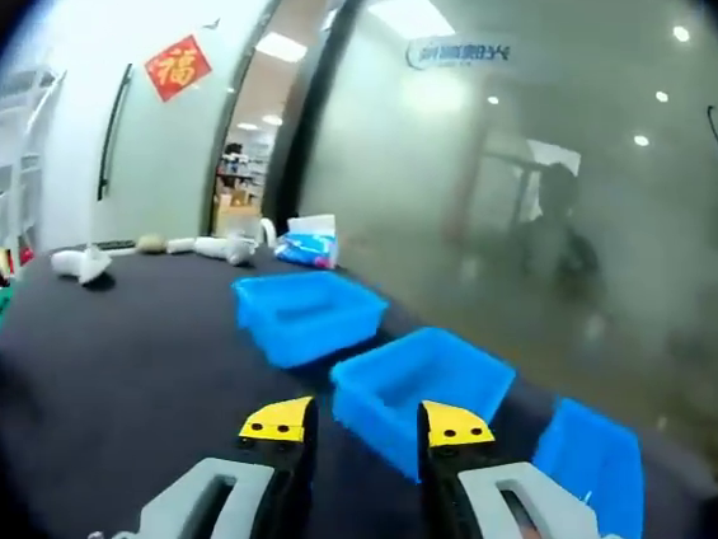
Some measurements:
Query: nearer the camera? the spot at pixel 360,99 or the spot at pixel 418,327
Result: The spot at pixel 418,327.
Query: nearer the camera? the spot at pixel 390,196 or the spot at pixel 558,336
Result: The spot at pixel 558,336.
Query: nearer the camera? the spot at pixel 545,173 or the spot at pixel 311,140
Result: The spot at pixel 545,173.
Query: please estimate depth for the spot at pixel 325,148
Result: 0.669 m.
